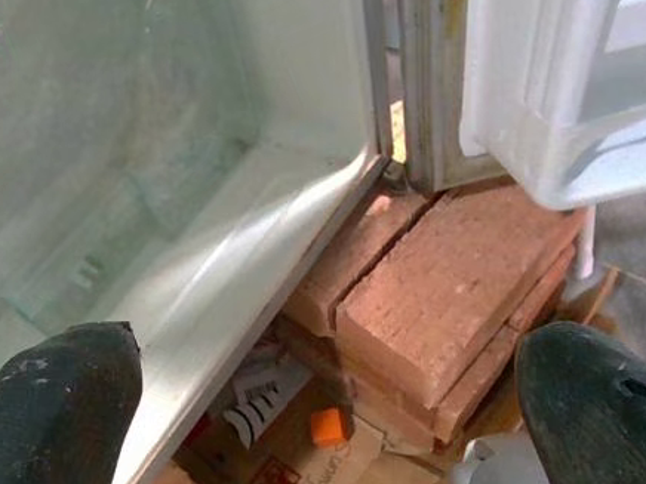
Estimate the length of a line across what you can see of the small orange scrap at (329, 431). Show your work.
Physical span ~ 3.6 cm
Edge pixels: (323, 411), (334, 446)
Span in pixels = sqrt((334 - 323)**2 + (446 - 411)**2) = 37 px
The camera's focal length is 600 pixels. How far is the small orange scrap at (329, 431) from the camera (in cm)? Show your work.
Distance = focal length * physical span / span in pixels = 600 * 3.6 / 37 = 58.4 cm
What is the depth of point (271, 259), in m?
0.429
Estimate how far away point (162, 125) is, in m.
0.399
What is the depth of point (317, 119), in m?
0.439
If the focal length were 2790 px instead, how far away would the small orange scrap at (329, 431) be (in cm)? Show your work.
Distance = focal length * physical span / span in pixels = 2790 * 3.6 / 37 = 271.5 cm
